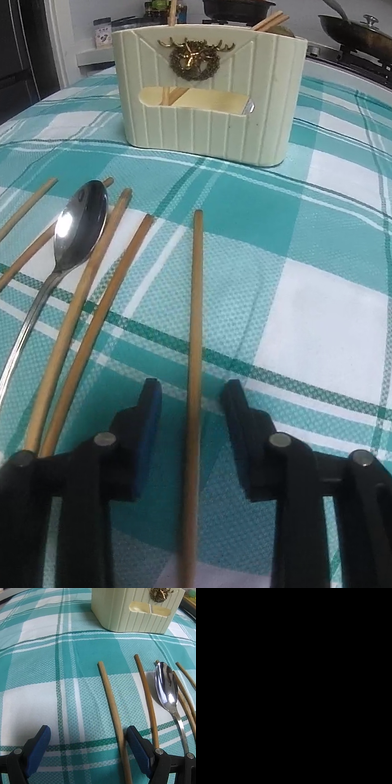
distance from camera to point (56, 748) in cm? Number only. 10.1
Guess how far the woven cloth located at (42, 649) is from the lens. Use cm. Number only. 16.2
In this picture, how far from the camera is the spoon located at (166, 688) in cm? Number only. 12.7
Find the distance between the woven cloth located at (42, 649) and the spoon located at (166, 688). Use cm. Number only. 18.0
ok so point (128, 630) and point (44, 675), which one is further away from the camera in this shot point (128, 630)
